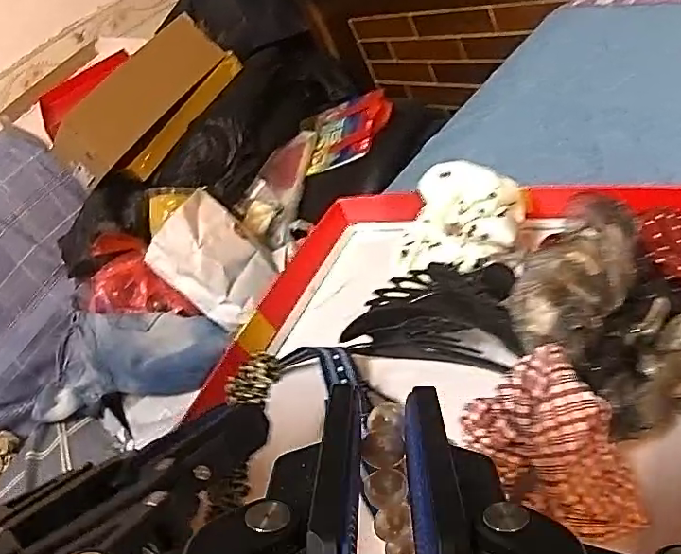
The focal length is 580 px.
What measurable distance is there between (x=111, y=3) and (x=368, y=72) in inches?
30.28

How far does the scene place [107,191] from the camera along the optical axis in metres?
1.07

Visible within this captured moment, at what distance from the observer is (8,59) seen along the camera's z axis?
123.7cm

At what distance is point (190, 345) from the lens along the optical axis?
904 millimetres

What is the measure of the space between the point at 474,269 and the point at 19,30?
1454mm

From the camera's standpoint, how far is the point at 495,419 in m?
0.20

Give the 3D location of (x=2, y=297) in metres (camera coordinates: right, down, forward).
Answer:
(-0.705, 0.050, 1.063)

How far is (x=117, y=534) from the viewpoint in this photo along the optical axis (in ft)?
0.45

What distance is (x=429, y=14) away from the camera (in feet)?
3.30

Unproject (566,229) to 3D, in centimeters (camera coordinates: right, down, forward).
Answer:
(9.5, -1.9, 23.2)

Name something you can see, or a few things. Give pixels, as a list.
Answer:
- pearl necklace (386,483)

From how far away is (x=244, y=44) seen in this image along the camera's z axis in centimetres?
122.2

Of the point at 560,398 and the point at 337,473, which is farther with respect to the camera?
the point at 560,398

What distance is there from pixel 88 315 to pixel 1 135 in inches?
20.70

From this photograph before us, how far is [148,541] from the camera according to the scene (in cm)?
13.7

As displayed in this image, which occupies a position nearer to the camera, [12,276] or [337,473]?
[337,473]

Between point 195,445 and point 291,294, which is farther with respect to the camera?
point 291,294

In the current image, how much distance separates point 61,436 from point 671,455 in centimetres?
101.3
